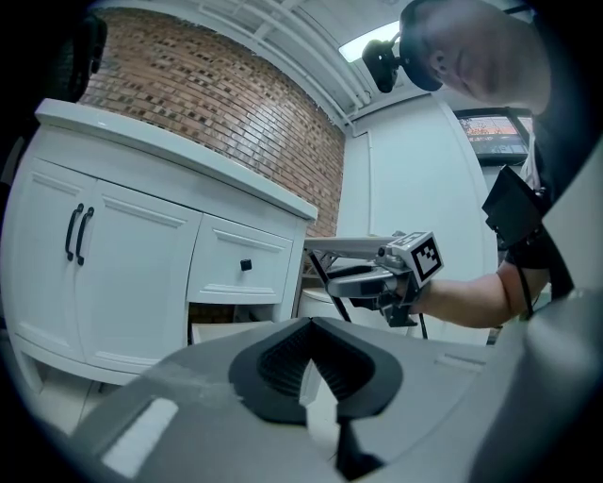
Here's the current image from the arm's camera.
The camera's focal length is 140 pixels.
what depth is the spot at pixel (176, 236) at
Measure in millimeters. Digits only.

266

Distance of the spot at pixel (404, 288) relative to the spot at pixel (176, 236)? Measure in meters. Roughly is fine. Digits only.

0.46

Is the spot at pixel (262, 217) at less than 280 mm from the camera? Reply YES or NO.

NO

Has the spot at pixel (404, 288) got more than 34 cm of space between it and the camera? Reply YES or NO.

NO

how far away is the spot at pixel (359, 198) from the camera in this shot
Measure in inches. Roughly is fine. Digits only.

52

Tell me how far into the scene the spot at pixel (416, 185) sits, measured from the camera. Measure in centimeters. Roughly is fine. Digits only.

96

